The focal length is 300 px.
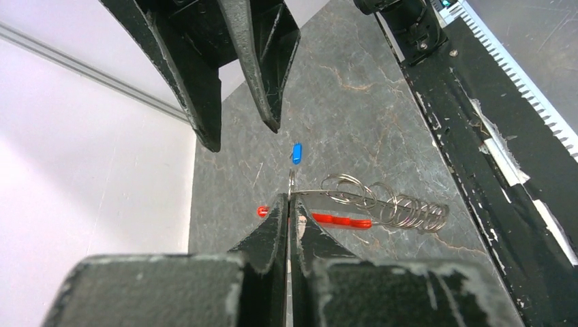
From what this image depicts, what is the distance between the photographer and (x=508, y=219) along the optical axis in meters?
0.340

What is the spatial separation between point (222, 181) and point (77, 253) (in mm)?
368

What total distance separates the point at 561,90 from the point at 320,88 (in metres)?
0.413

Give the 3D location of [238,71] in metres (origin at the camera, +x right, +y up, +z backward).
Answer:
(-0.178, 0.303, -0.953)

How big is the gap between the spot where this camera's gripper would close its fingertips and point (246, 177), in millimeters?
606

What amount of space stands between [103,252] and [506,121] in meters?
0.844

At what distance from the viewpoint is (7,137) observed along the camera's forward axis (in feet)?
2.204

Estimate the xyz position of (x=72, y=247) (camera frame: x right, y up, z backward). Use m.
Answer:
(-0.503, -0.189, -0.663)

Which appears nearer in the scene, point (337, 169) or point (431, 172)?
point (431, 172)

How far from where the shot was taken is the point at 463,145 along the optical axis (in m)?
0.403

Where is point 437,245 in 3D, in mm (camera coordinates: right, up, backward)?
(189, -107, -385)

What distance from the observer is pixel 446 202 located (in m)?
0.395

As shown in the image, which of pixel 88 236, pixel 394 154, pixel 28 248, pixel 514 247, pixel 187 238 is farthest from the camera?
pixel 187 238

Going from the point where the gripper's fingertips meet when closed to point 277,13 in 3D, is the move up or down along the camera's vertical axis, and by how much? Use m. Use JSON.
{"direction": "up", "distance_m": 0.112}

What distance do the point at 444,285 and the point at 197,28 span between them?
0.694ft

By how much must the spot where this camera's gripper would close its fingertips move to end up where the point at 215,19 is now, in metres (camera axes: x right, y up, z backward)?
(-0.049, 0.114, -0.043)

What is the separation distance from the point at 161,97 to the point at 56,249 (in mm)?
556

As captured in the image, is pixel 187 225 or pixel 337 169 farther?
pixel 187 225

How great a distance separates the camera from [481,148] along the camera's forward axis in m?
0.386

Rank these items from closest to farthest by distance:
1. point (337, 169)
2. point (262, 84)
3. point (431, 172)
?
point (262, 84) < point (431, 172) < point (337, 169)

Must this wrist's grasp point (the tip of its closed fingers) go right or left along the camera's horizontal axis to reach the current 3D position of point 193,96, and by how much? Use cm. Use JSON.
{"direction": "left", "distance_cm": 5.9}

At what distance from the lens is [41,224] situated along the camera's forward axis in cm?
64.2

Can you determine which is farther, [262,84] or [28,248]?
[28,248]

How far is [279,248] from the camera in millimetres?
84

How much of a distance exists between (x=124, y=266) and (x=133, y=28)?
178mm

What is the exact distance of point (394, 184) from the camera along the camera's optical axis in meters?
0.457

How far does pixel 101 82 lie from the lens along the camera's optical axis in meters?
0.900
